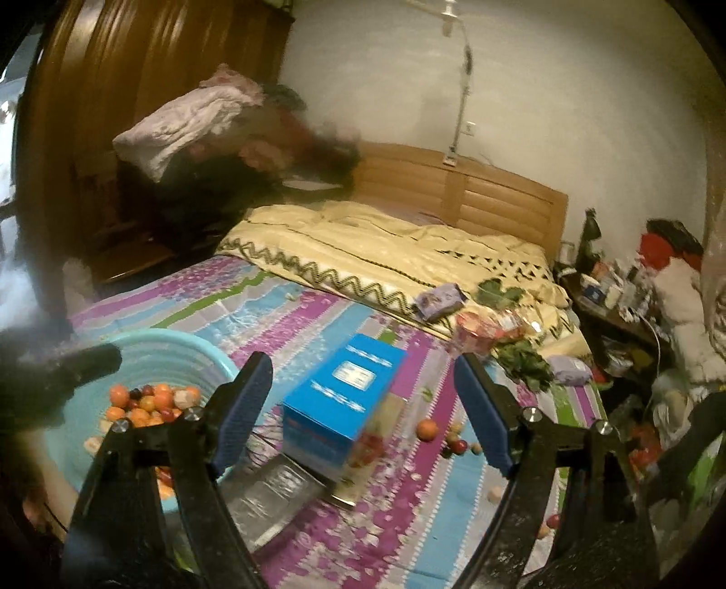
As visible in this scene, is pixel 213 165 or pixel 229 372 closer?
pixel 229 372

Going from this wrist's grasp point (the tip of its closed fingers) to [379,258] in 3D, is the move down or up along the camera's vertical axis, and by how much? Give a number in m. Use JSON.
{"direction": "up", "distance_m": 0.146}

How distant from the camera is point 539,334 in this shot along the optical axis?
2.255ft

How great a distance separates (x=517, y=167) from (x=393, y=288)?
1.272 metres

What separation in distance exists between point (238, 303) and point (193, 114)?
0.971 m

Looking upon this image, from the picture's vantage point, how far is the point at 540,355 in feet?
2.067

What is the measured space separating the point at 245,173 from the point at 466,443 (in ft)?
4.781

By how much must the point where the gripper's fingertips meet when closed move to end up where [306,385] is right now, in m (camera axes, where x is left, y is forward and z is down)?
(0.056, 0.152, 0.067)

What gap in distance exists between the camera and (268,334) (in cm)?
64.0

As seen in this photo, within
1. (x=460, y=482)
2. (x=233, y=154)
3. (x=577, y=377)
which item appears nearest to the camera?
(x=460, y=482)

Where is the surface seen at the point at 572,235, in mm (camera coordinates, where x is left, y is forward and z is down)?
(-1347, 1347, -332)

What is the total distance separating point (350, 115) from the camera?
1719 millimetres

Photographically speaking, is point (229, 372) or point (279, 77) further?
point (279, 77)

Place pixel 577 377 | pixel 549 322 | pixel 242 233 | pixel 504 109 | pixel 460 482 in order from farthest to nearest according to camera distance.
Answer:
pixel 504 109 > pixel 242 233 > pixel 549 322 > pixel 577 377 > pixel 460 482

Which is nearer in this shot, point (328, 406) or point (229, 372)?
point (328, 406)

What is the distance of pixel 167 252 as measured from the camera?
3.591 feet

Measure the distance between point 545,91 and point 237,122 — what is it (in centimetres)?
184.5

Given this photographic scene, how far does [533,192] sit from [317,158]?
1359 mm

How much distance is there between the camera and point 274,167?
137.3cm

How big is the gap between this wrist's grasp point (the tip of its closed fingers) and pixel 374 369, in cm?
20.9

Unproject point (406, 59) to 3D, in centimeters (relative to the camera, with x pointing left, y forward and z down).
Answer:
(-33.3, 140.7, -156.0)

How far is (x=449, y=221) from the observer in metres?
1.626

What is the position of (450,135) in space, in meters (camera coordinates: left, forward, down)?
(-0.582, 1.503, -0.965)

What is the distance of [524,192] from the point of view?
4.598 feet

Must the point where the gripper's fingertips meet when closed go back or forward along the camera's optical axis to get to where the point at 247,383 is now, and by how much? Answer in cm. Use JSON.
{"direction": "back", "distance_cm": 3.9}

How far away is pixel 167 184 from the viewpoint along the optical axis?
961 millimetres

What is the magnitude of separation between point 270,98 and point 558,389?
208.1 centimetres
